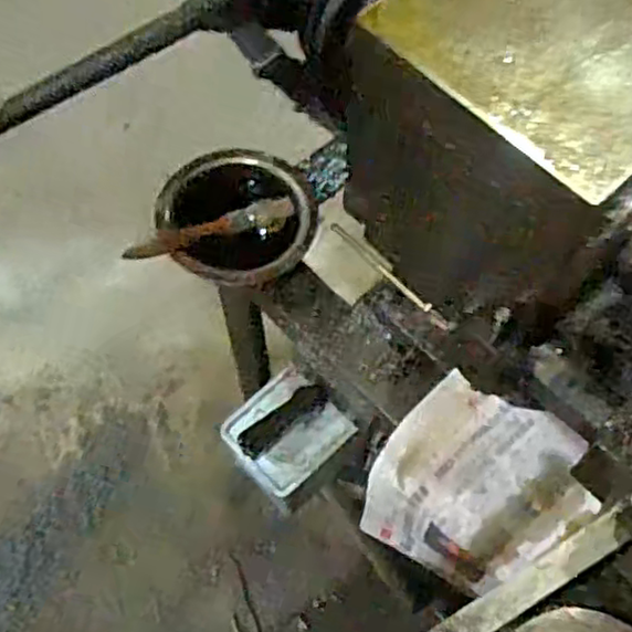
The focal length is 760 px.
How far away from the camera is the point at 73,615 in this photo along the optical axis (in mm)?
1271

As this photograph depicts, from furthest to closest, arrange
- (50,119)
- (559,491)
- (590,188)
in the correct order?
(50,119)
(559,491)
(590,188)

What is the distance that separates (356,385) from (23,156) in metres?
1.192

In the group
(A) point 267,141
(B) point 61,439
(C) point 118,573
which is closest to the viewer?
(C) point 118,573

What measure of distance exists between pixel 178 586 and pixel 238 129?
1098 mm

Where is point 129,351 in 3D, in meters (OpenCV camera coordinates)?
(-0.357, 0.070, 1.494)

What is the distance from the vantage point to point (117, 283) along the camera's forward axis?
1569 millimetres

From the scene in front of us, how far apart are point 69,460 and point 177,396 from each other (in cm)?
22.7

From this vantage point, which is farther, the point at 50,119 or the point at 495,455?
the point at 50,119

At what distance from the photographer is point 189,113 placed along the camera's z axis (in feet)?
5.906

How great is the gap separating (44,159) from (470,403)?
1286mm

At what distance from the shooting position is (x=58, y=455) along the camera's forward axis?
1.432 metres

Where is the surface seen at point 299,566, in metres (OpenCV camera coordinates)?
(-0.026, 0.429, 1.309)

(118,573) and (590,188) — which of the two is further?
(118,573)

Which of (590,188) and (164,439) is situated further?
(164,439)

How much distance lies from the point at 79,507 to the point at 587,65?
1.225 meters

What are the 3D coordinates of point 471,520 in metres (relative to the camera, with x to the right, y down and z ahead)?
(0.126, 0.166, 0.611)

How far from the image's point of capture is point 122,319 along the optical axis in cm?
154.3

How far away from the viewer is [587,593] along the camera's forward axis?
427 millimetres

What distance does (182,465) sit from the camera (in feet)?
4.572

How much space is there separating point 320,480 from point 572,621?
3.049ft

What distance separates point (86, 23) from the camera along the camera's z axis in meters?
1.072

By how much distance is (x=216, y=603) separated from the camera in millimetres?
1263
